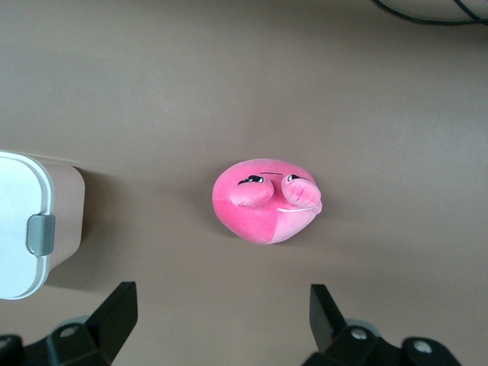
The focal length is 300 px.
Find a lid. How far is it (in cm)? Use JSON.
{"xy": [26, 183], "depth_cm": 44.5}
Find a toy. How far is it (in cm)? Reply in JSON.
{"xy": [264, 198], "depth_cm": 40.3}
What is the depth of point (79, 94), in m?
0.586
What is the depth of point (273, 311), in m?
0.611
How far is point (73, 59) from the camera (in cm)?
57.9
